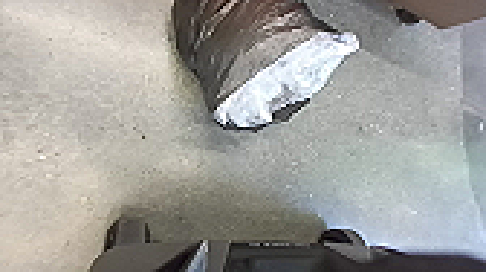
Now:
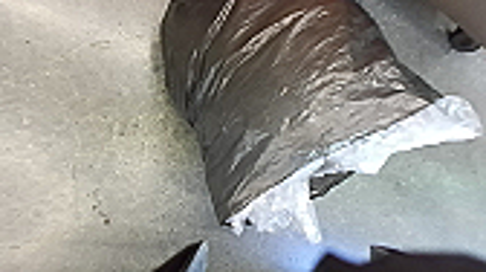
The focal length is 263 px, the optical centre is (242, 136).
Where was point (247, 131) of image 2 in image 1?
[224, 56]
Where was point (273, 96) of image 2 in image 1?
[236, 34]
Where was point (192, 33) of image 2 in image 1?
[191, 7]
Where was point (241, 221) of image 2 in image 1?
[224, 114]
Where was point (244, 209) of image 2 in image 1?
[224, 102]
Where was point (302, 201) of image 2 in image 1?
[259, 97]
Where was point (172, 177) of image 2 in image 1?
[183, 111]
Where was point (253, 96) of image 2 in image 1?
[226, 36]
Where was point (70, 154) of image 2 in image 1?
[118, 93]
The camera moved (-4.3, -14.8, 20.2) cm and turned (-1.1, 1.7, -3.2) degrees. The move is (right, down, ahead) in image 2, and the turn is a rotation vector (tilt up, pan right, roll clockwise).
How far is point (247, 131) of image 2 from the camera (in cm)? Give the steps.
Match in image 1: (224, 56)
Lens distortion: small
Without the rotation = (224, 56) rotated by (1.1, -1.7, 3.2) degrees = (221, 49)
Shift in y = 49 - 131 = -82 px
Pixels from centre = 49 - 136 = -87 px
Depth = (focal length × move down - pixels from centre × move ahead) / shift = (263 × (-14.8) - (-87) × 20.2) / (-82) = (-3892.4 - (-1757.4)) / (-82) = -2135 / (-82) = 26.0 cm
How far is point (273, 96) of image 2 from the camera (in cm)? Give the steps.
Match in image 1: (236, 34)
Lens distortion: small
Without the rotation = (236, 34) rotated by (1.1, -1.7, 3.2) degrees = (234, 28)
Shift in y = 28 - 96 = -68 px
Pixels from centre = 28 - 136 = -108 px
Depth = (focal length × move down - pixels from centre × move ahead) / shift = (263 × (-14.8) - (-108) × 20.2) / (-68) = (-3892.4 - (-2181.6)) / (-68) = -1710.8 / (-68) = 25.2 cm
